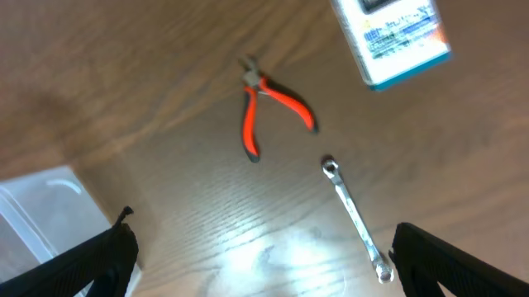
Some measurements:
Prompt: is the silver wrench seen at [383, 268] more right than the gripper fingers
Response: Yes

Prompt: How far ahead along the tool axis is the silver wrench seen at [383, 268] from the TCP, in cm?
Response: 16.0 cm

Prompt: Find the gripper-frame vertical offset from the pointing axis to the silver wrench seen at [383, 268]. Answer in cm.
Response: 19.5 cm down

